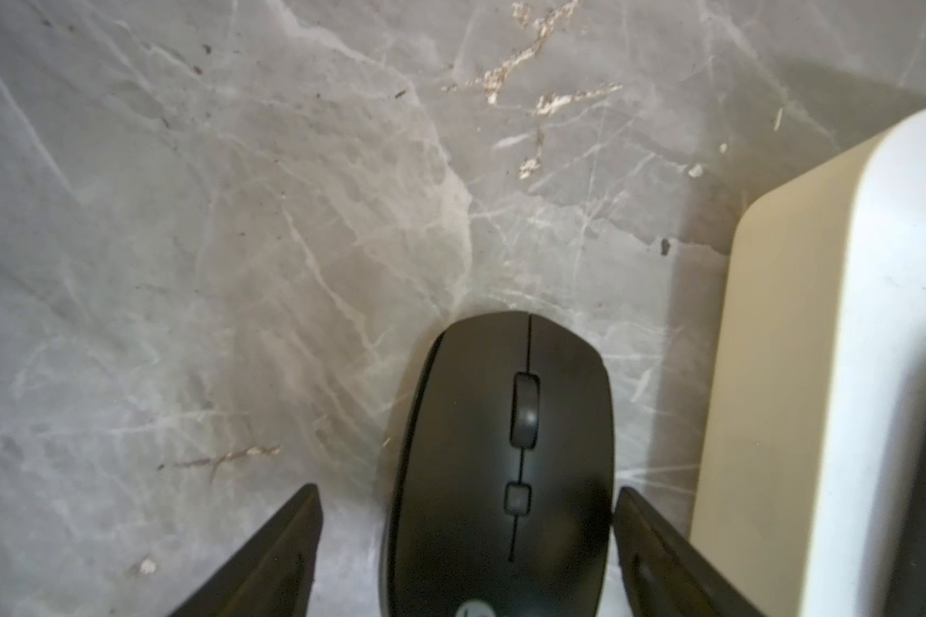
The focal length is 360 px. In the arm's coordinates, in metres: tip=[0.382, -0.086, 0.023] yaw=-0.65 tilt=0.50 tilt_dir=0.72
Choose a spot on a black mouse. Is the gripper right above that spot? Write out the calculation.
Black mouse: at (500, 469)
Where the gripper would land: (460, 506)
Offset right in the picture ≈ 0.009 m
Offset up in the picture ≈ 0.013 m
Picture right, in the arm's axes = (cos(yaw), sin(yaw)) = (cos(-0.65), sin(-0.65)) = (0.796, -0.605)
Picture up, in the arm's axes = (-sin(yaw), cos(yaw)) = (0.605, 0.796)
Move = offset right × picture right + offset up × picture up = 0.009 × (0.796, -0.605) + 0.013 × (0.605, 0.796) = (0.015, 0.005) m
Goal = tip + move = (0.382, -0.086) + (0.015, 0.005) = (0.397, -0.081) m
Length of the move = √(0.015² + 0.005²) = 0.016 m
Lined up (within 0.02 m)? 0.016 < 0.02, so yes
